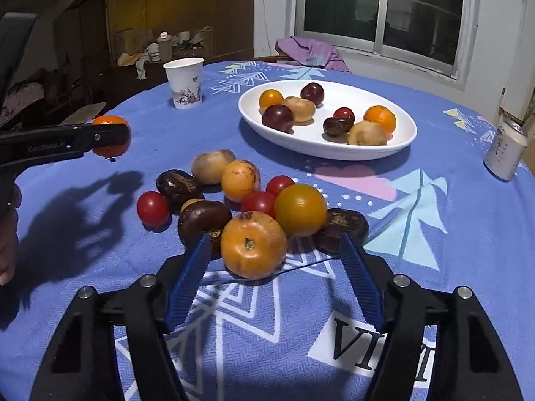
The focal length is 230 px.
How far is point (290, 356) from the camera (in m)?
0.108
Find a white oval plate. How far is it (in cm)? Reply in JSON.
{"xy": [312, 146], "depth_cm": 22.7}
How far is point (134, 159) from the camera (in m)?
0.260
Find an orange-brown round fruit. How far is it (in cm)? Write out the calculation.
Pixel: (253, 241)
Edge pixels: (234, 218), (271, 273)
Apparent size = sqrt((271 - 234)**2 + (273 - 218)**2) = 66 px
Real size ~ 4.2 cm
Distance = focal length * real size / apparent size = 230 * 4.2 / 66 = 14.6 cm
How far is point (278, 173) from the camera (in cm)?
24.7
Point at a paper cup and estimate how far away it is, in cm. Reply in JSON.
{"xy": [183, 74], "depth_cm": 34.5}
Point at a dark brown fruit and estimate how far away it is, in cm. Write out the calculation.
Pixel: (278, 117)
Edge pixels: (264, 112), (293, 121)
Apparent size = sqrt((293 - 264)**2 + (121 - 112)**2) = 30 px
Real size ~ 3.7 cm
Distance = focal length * real size / apparent size = 230 * 3.7 / 30 = 28.4 cm
